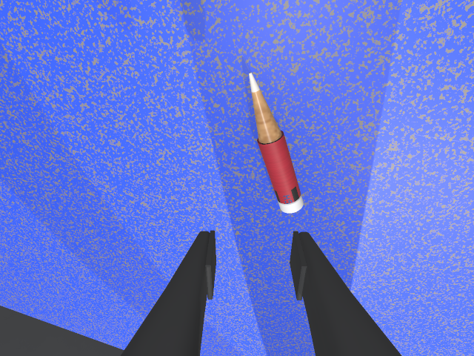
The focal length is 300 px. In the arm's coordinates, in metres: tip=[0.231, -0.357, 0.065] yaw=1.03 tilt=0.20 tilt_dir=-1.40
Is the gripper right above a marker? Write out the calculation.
Marker: at (275, 153)
Going straight down, the gripper lands at: (269, 146)
Gap right in the image ~ 0.004 m
Gap up in the image ~ -0.005 m
Image right, in the arm's axes = (cos(yaw), sin(yaw)) = (cos(1.03), sin(1.03)) = (0.515, 0.857)
Image up, in the arm's axes = (-sin(yaw), cos(yaw)) = (-0.857, 0.515)
Move = gap right * image right + gap up * image up = 0.004 * (0.515, 0.857) + (-0.005) * (-0.857, 0.515) = (0.006, 0.001) m
Goal = tip + move = (0.231, -0.357) + (0.006, 0.001) = (0.237, -0.356) m
Length of the move = sqrt(0.006**2 + 0.001**2) = 0.006 m
Lined up (within 0.02 m)? 0.006 < 0.02, so yes
